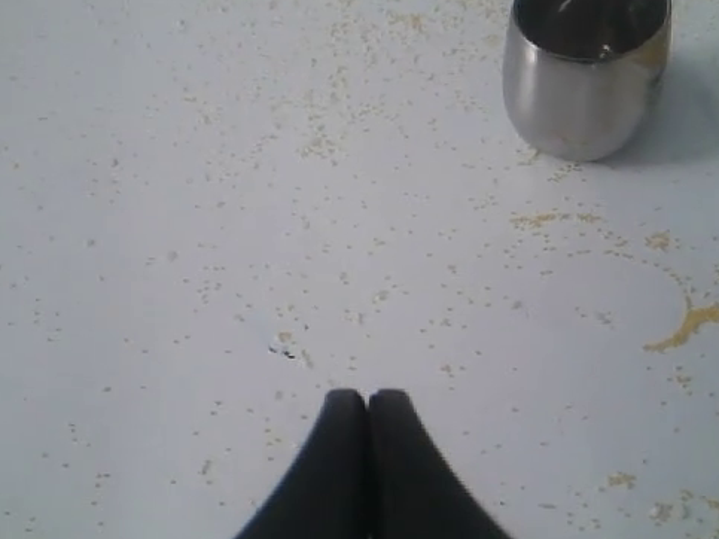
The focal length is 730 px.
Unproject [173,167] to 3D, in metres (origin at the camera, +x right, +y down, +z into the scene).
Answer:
(-0.105, -0.058, 0.413)

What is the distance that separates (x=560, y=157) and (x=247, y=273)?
6.47 inches

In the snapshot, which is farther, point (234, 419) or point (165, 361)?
point (165, 361)

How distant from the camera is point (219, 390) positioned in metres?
0.337

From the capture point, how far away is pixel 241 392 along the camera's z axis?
0.334m

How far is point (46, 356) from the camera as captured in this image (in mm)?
362

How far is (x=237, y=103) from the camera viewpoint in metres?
0.430

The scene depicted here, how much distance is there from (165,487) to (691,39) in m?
0.345

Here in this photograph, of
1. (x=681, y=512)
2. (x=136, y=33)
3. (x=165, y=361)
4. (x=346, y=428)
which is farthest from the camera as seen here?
(x=136, y=33)

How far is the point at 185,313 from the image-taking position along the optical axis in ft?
1.184

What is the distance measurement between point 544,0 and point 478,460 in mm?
206

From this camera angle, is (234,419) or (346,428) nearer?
(346,428)

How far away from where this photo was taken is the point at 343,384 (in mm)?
327

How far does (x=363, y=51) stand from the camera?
1.422 feet

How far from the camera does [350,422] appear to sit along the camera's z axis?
102 mm

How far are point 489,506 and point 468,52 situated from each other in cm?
25.1

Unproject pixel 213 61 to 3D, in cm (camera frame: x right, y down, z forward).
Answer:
(-9.0, -12.9, 45.2)
